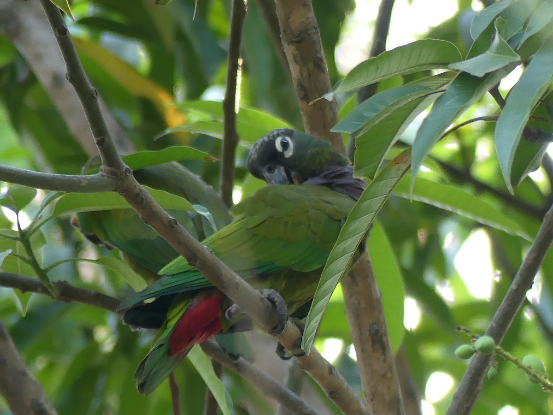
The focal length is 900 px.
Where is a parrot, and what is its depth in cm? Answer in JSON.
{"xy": [255, 248], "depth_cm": 69.1}
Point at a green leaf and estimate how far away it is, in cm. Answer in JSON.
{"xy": [353, 240], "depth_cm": 51.8}
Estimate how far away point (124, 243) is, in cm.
79.1
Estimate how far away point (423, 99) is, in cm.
49.8
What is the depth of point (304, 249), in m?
0.701
